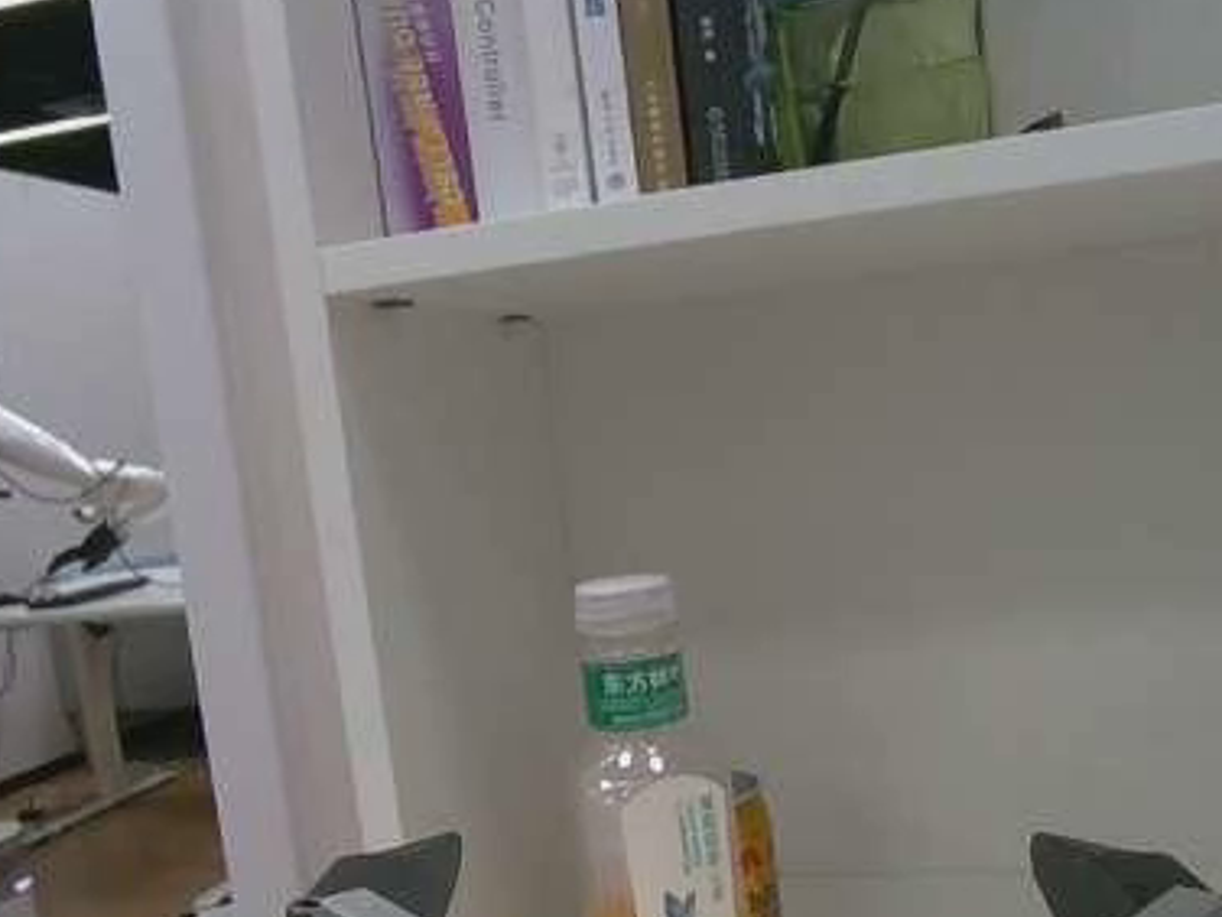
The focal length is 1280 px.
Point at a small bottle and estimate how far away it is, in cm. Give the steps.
Position in the image: (654, 808)
Opposite edges: (576, 781), (708, 770)
Size in pixels = sqrt((708 - 576)^2 + (781 - 770)^2) = 132 px
True size: about 5.3 cm
Distance from the camera = focal length * true size / size in pixels = 1280 * 5.3 / 132 = 51.4 cm
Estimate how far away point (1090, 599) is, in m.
0.669
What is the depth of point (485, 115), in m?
0.526
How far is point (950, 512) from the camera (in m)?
0.680
